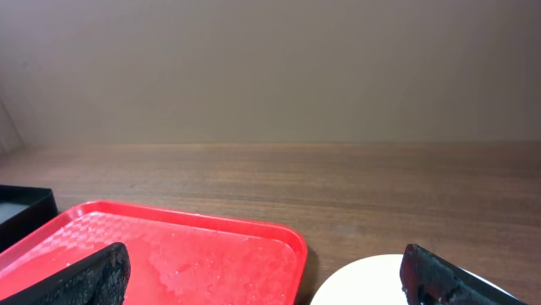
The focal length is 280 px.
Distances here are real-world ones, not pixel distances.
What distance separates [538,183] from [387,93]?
265 millimetres

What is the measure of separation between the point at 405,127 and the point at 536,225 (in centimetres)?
27.3

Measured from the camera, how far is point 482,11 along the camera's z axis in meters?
0.46

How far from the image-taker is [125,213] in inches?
17.66

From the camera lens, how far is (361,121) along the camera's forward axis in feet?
1.94

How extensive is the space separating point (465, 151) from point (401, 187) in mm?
183

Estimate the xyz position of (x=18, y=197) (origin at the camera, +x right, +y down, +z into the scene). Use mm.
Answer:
(-466, 82, 510)

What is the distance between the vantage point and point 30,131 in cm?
85.7

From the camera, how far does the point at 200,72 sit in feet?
2.06

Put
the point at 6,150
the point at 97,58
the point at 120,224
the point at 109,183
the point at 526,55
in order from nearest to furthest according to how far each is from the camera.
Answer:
1. the point at 120,224
2. the point at 526,55
3. the point at 109,183
4. the point at 97,58
5. the point at 6,150

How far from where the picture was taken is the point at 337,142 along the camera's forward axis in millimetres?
622

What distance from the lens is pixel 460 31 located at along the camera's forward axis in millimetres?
479

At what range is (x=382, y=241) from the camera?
1.129ft

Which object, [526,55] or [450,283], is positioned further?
[526,55]

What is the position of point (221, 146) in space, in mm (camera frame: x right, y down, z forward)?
(-118, -15, 677)

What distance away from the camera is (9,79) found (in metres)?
0.78

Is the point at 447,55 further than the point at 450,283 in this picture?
Yes

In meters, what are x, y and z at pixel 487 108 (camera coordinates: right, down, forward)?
(0.399, -0.080, 0.523)

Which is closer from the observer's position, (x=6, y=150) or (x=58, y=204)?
(x=58, y=204)

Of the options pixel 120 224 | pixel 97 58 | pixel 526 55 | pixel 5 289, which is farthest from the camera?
pixel 97 58

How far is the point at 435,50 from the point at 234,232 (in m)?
0.46

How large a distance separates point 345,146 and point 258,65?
24.8cm

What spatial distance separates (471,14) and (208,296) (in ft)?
1.88
